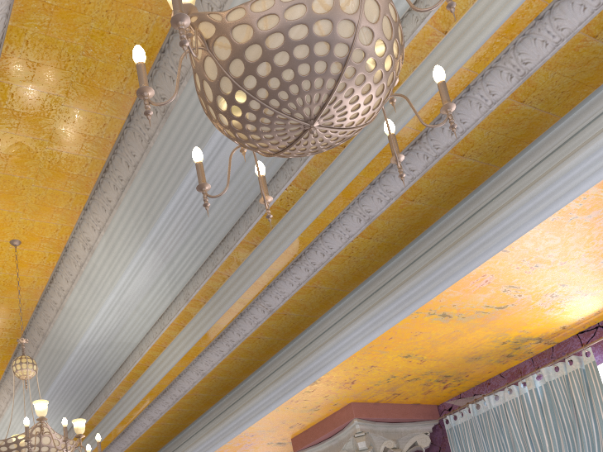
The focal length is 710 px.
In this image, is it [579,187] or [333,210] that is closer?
[579,187]

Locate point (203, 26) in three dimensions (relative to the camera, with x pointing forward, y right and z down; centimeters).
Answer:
(237, -30, -57)

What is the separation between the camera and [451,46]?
4020 millimetres

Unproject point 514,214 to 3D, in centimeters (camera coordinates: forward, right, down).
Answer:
(416, 117, -4)

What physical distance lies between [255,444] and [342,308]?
2.00 m

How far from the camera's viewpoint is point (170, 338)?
638 cm

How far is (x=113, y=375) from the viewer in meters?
7.24

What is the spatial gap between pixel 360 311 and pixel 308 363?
2.07 feet

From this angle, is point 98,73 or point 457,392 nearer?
point 98,73

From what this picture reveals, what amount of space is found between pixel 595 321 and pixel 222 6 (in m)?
3.50

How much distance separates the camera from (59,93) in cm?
498

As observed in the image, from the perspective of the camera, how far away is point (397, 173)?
454cm

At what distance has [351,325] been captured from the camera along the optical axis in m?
5.17

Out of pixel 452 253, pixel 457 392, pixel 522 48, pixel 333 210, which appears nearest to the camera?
pixel 522 48

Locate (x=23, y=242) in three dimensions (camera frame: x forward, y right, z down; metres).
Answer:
(6.21, -2.40, 0.13)

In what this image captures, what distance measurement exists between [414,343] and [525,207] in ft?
5.06

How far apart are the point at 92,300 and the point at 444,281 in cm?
339

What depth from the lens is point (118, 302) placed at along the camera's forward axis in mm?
6403

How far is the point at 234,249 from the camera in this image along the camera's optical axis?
538 centimetres

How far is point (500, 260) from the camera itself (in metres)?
4.40

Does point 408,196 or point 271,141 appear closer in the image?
point 271,141

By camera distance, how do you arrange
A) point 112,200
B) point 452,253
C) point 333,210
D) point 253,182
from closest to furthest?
point 452,253
point 333,210
point 253,182
point 112,200

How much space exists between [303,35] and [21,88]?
3170mm
